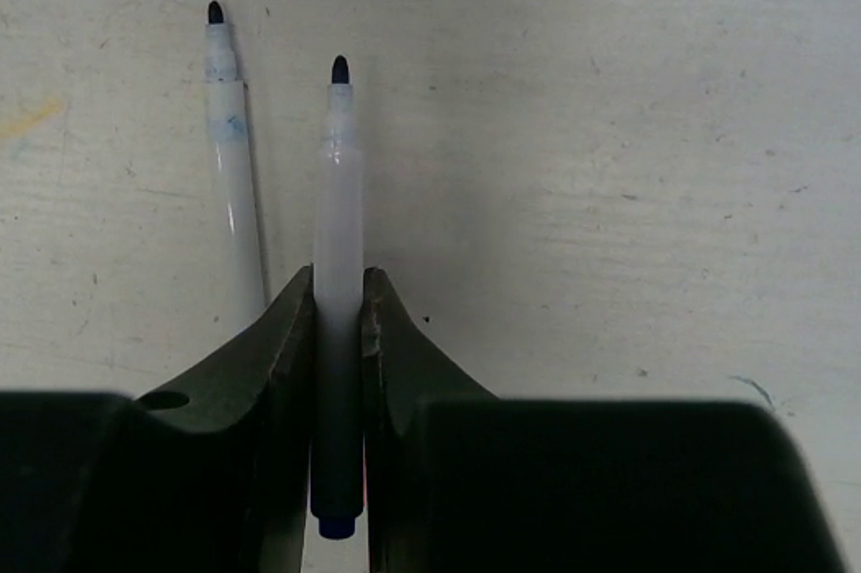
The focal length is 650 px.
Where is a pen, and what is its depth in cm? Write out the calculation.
Pixel: (339, 219)
Endpoints: (336, 56), (336, 537)
Apparent size = 537 - 56 = 481 px
True size: about 9.4 cm
Depth = focal length * true size / apparent size = 650 * 9.4 / 481 = 12.7 cm
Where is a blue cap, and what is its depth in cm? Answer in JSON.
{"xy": [331, 527], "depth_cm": 11.0}
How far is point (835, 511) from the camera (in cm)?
15.9
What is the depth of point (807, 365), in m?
0.147
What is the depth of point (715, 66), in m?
0.130
